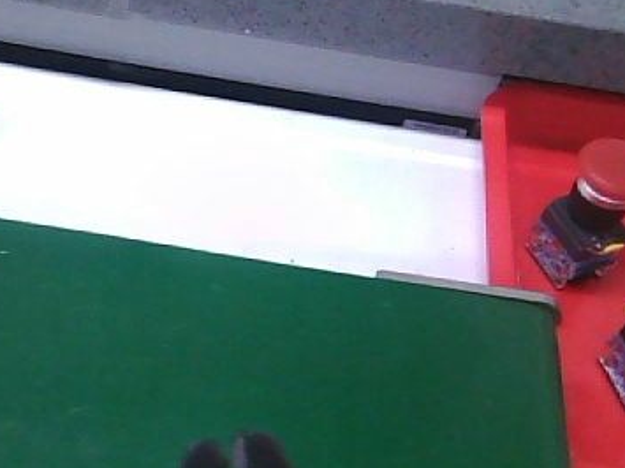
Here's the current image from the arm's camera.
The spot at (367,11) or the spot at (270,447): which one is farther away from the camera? spot at (367,11)
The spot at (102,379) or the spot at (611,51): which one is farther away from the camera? spot at (611,51)
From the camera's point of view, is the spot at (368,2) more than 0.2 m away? yes
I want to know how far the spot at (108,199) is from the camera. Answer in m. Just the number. 0.468
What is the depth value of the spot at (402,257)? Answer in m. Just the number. 0.472
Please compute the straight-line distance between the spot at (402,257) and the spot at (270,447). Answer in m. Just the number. 0.371
